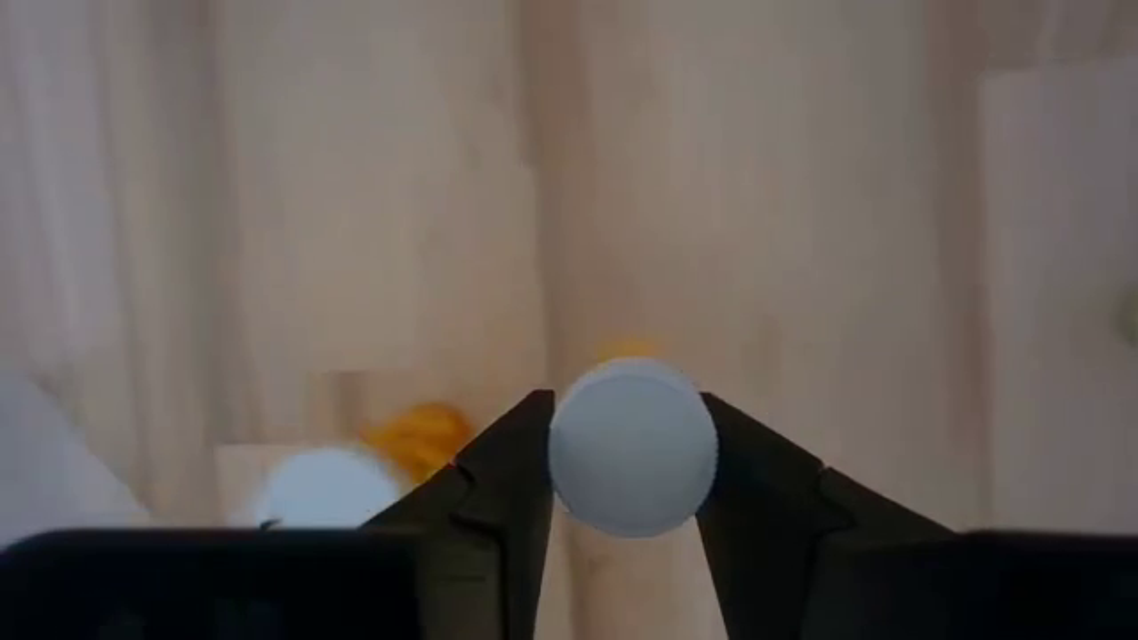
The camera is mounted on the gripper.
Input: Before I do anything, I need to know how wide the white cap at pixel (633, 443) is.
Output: 2.5 centimeters
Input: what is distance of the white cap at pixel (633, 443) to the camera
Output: 8.6 centimeters
